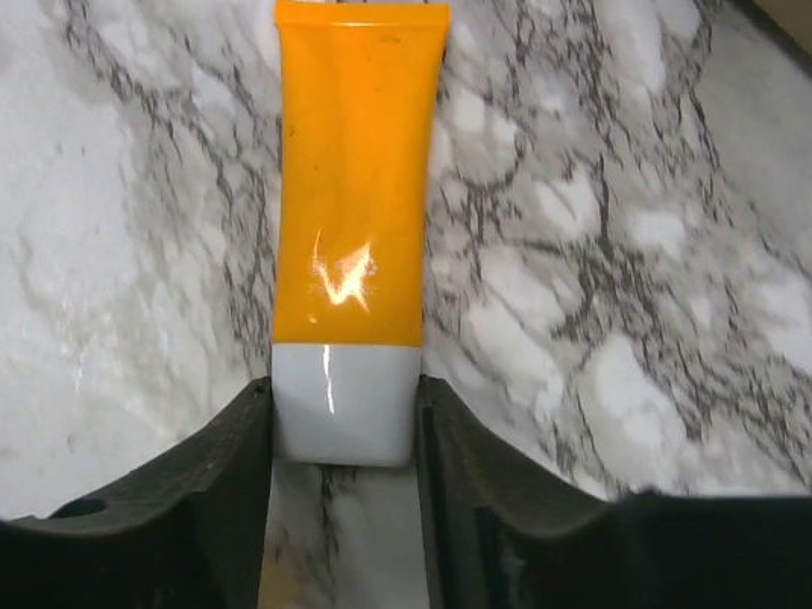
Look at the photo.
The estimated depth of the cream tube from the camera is 0.15 m.
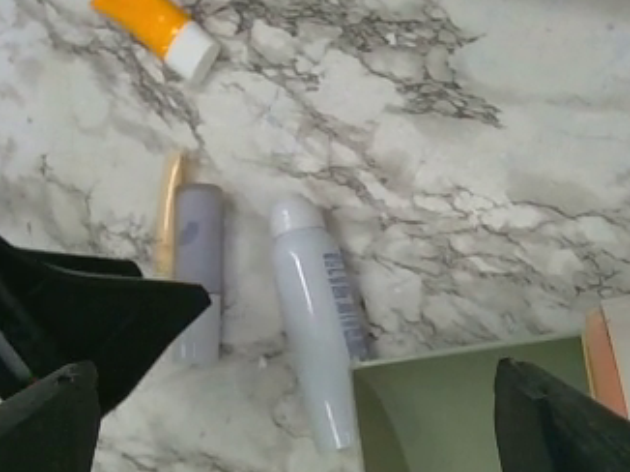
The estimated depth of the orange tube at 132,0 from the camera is 0.53 m.
